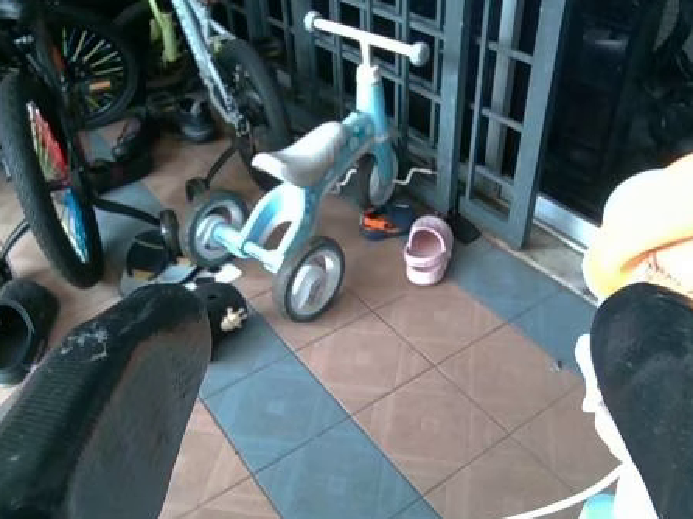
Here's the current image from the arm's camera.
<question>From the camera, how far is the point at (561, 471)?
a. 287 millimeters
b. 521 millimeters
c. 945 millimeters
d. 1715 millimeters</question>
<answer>c. 945 millimeters</answer>
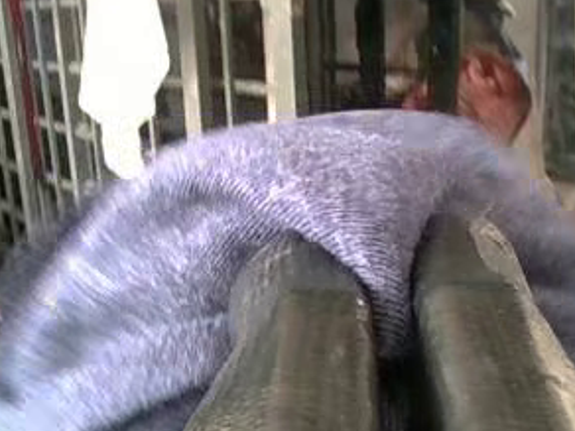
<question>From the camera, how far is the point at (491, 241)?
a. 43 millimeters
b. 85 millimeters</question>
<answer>b. 85 millimeters</answer>
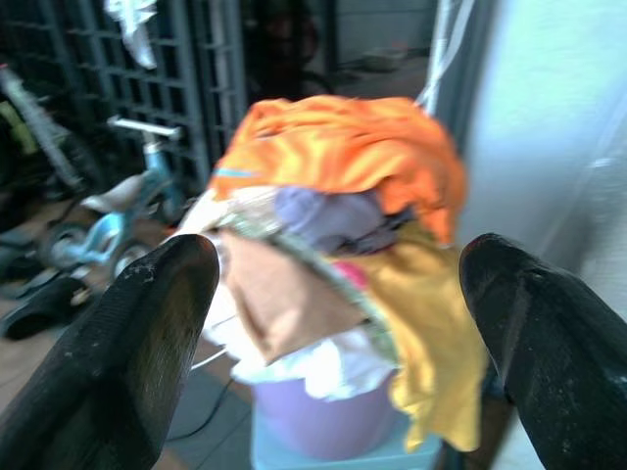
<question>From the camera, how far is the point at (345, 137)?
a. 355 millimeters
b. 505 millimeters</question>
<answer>a. 355 millimeters</answer>
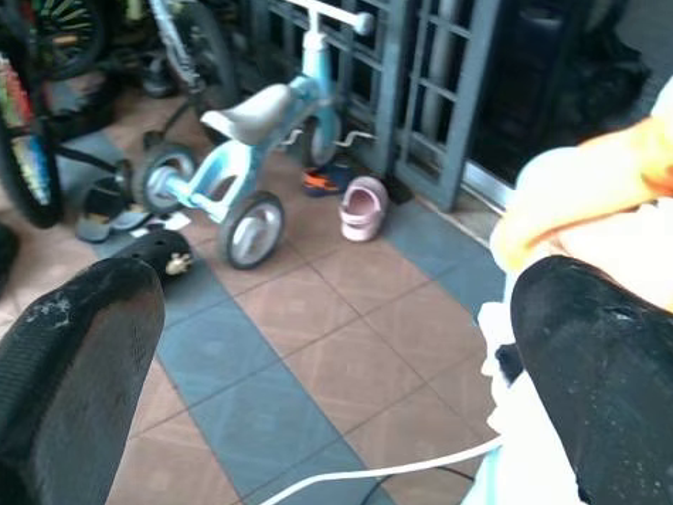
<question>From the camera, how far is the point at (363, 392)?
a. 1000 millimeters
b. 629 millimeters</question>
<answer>a. 1000 millimeters</answer>
